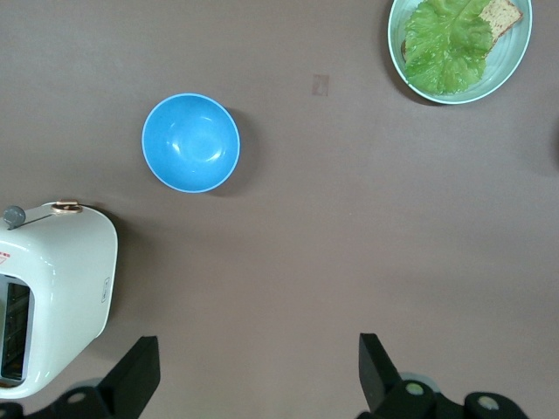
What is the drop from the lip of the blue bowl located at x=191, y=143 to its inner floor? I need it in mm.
45 millimetres
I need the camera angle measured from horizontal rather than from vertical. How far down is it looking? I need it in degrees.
78 deg
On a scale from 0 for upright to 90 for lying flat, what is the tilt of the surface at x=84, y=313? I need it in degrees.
2 deg
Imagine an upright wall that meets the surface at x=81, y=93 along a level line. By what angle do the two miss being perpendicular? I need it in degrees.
0 deg
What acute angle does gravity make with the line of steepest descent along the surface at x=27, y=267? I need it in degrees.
84 deg
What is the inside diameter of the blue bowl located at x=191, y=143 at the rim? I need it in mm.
127 millimetres
